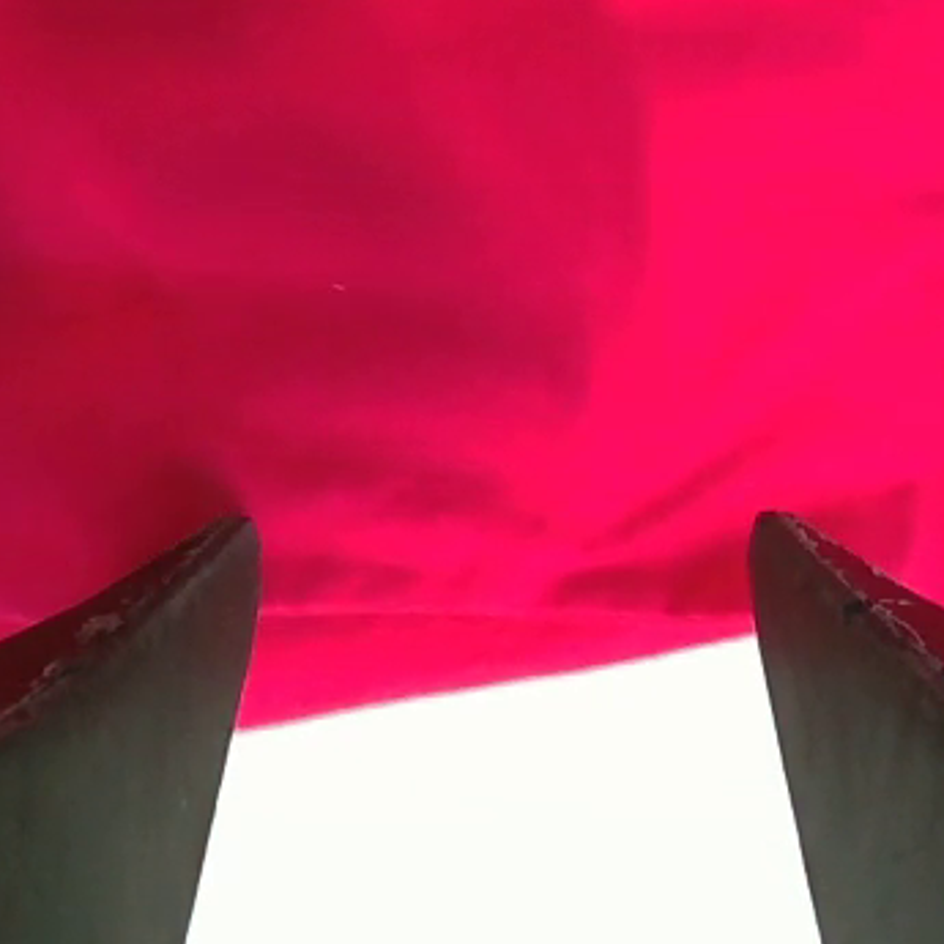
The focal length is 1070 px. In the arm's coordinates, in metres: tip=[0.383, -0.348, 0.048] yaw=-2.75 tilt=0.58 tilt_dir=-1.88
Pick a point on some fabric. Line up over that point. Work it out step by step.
Fabric: pixel (488, 168)
Going straight down, the gripper lands at: (450, 473)
Gap right in the picture ≈ 0.006 m
Gap up in the picture ≈ 0.047 m
Picture right, in the arm's axes = (cos(yaw), sin(yaw)) = (cos(-2.75), sin(-2.75)) = (-0.924, -0.382)
Picture up, in the arm's axes = (-sin(yaw), cos(yaw)) = (0.382, -0.924)
Move = gap right * picture right + gap up * picture up = 0.006 * (-0.924, -0.382) + 0.047 * (0.382, -0.924) = (0.012, -0.046) m
New position = tip + move = (0.383, -0.348) + (0.012, -0.046) = (0.395, -0.394) m
Length of the move = sqrt(0.012^2 + (-0.046)^2) = 0.048 m
Lined up before the move (within 0.02 m)? 0.048 >= 0.02, so no
